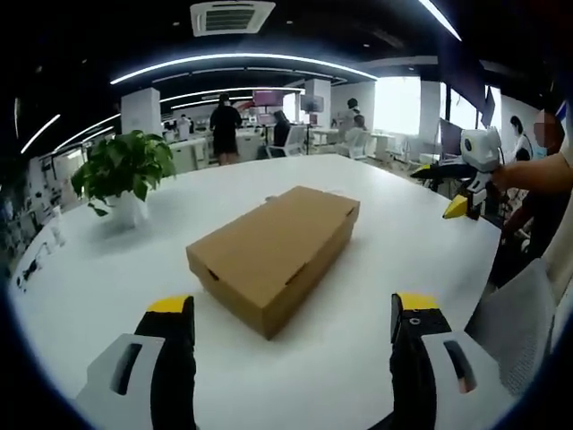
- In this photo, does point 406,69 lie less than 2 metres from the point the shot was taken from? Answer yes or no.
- No.
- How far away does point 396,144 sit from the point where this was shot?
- 4.21 metres.
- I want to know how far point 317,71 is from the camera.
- 4.72 metres.
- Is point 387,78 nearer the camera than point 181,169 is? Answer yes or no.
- No.
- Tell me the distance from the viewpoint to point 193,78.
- 4.10 metres.
